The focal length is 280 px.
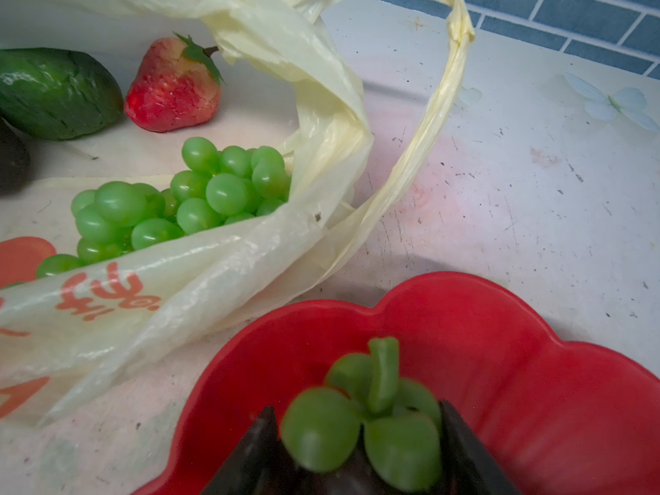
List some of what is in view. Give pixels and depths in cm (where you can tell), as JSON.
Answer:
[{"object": "red flower-shaped plate", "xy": [550, 386], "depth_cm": 12.4}, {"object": "small green grape sprig", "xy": [322, 424]}]

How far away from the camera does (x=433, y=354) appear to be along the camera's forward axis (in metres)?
0.139

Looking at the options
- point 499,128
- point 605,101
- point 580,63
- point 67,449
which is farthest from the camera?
point 580,63

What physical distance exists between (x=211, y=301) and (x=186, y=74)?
0.608 feet

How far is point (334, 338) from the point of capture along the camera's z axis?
12.6cm

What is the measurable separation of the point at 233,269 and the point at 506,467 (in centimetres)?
16.4

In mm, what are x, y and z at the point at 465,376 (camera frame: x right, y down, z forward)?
(72, 64, 139)

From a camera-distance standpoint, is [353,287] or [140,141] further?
[140,141]

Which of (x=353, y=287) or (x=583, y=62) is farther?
(x=583, y=62)

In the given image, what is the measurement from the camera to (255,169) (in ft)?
0.502

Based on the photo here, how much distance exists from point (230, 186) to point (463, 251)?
0.529 feet

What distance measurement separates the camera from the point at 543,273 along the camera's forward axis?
0.193 m

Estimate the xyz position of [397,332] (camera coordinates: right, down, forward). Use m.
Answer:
(0.033, 0.039, 0.131)

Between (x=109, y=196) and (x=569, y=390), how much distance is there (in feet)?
0.734

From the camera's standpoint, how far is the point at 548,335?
0.120 meters

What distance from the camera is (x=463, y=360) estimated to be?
138 mm

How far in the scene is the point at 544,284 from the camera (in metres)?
0.189

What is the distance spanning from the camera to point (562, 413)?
12.4 cm
